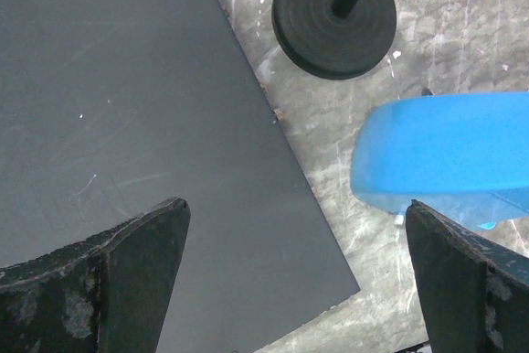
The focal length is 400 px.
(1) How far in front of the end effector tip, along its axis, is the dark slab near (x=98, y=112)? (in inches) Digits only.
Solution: 4.4
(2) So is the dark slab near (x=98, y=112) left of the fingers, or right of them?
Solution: left
